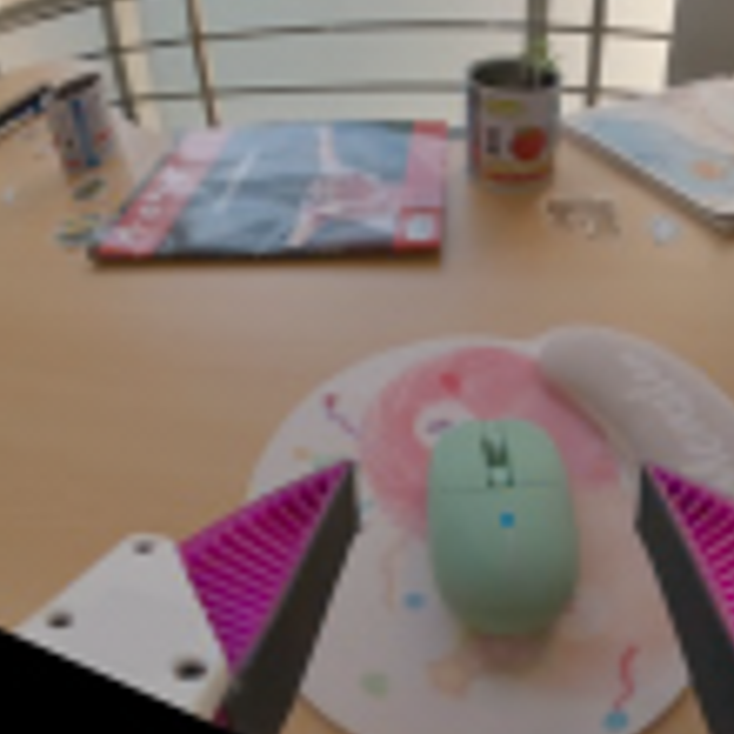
What distance separates the surface at (343, 16) from the camera (m)? Format: JSON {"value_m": 1.587}
What distance separates the surface at (350, 110) from the camera (m)? Format: JSON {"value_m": 1.818}
What distance separates the surface at (410, 383) from the camera (m)? Format: JSON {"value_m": 0.306}
What distance separates the surface at (196, 23) from the camera (m)? Format: JSON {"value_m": 1.650}
What distance separates the surface at (517, 550) from the camera (m)? Format: JSON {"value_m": 0.201}
What distance separates the surface at (497, 610) from the camera (m)? Format: JSON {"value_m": 0.195}
